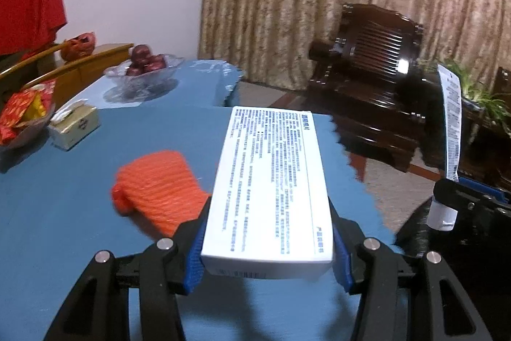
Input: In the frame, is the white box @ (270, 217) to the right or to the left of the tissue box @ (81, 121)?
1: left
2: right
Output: 2: right
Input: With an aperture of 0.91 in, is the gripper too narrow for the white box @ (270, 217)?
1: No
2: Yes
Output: 2: Yes
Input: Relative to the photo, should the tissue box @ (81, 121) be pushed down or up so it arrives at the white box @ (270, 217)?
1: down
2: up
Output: 1: down
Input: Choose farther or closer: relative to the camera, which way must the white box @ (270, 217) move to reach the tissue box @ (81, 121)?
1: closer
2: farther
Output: 2: farther
